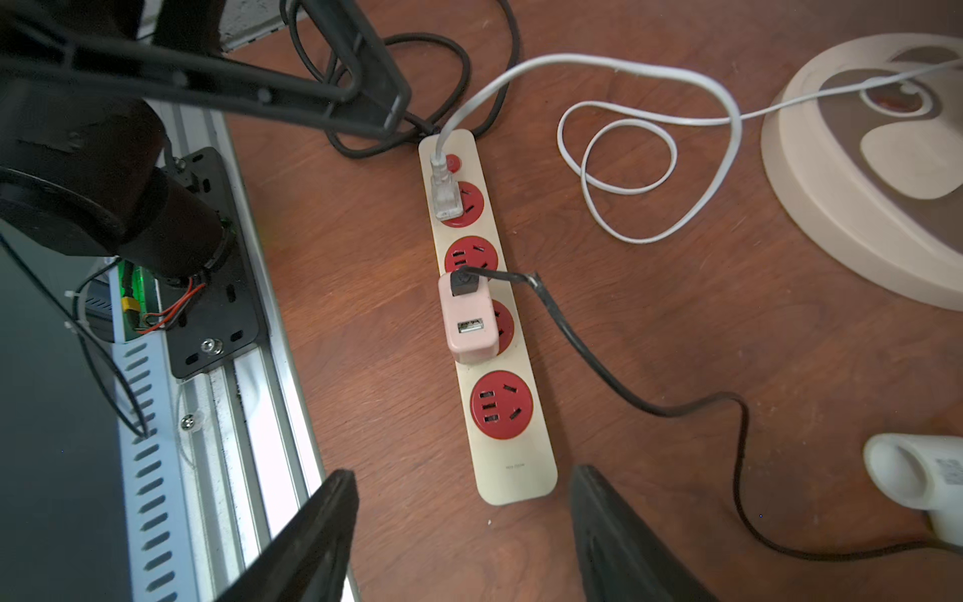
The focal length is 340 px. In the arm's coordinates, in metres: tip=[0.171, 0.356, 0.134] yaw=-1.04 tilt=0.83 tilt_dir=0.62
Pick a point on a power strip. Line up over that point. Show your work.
Power strip: at (516, 471)
Spot straight below the gripper: (484, 460)
Offset right in the picture ≈ 0.018 m
Offset up in the picture ≈ -0.005 m
Picture right, in the arm's axes = (cos(yaw), sin(yaw)) = (cos(-1.04), sin(-1.04)) = (0.506, -0.862)
Picture up, in the arm's axes = (-sin(yaw), cos(yaw)) = (0.862, 0.506)
Move = offset right × picture right + offset up × picture up = 0.018 × (0.506, -0.862) + (-0.005) × (0.862, 0.506) = (0.005, -0.018) m
Target = tip + move = (0.171, 0.356) + (0.005, -0.018) = (0.176, 0.338) m
Length of the move = √(0.005² + (-0.018)²) = 0.019 m
Lined up already (within 0.02 m)? 0.019 < 0.02, so yes
